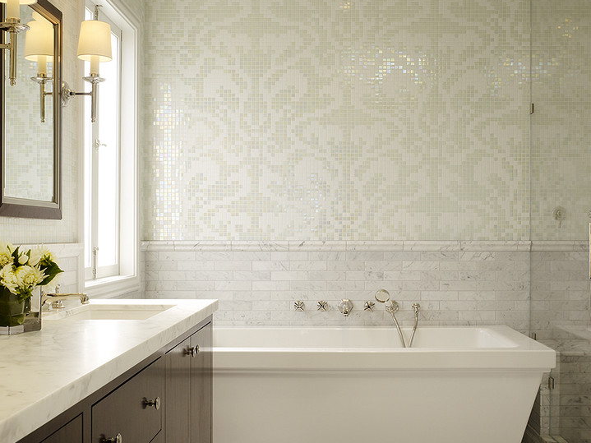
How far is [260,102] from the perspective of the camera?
401 cm

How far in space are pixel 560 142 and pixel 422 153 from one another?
2.69 ft

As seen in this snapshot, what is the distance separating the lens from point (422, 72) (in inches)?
157

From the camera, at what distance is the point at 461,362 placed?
304 centimetres

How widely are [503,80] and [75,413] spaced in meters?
3.36

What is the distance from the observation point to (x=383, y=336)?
3.85m

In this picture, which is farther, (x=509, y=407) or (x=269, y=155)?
(x=269, y=155)

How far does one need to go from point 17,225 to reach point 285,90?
2.01 metres

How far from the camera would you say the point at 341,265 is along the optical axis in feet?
13.1

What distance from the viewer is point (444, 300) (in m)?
3.95

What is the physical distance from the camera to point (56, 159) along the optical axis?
8.78 ft

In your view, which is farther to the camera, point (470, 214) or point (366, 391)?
point (470, 214)

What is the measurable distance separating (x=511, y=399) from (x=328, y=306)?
1.25m

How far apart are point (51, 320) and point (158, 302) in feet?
1.76

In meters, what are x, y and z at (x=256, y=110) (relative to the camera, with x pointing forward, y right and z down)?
(4.01, -0.23, -0.66)

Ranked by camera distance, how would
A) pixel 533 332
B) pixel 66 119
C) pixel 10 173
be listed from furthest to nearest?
1. pixel 533 332
2. pixel 66 119
3. pixel 10 173

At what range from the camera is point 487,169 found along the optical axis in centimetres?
396

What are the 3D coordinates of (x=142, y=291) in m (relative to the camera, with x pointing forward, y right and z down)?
(3.98, -0.90, 0.41)

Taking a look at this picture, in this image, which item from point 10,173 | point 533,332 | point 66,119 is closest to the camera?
point 10,173

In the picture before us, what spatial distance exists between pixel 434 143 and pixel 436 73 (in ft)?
1.36

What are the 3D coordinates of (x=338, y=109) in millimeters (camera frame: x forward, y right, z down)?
(3991, 254, -661)

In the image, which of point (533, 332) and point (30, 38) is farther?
point (533, 332)

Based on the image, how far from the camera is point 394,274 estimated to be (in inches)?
156
